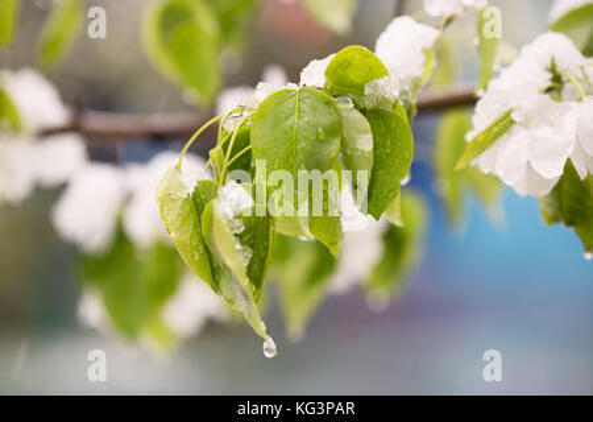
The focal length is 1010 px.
The green leaf at x=299, y=144: how long? [millimeters] A rough figure will do. Just the number.
48

How far should the jaws open to grab the cluster of green leaves at x=289, y=152? [millimeters] A rough figure will do. Just the number.
83

open gripper how much for the green leaf at x=299, y=144? [millimeters] A rough figure will do. Just the number.
26

I want to know how far the green leaf at x=299, y=144 is from the cluster of green leaves at x=289, y=152. [millimeters] A rough figure will do. Just the number.
4

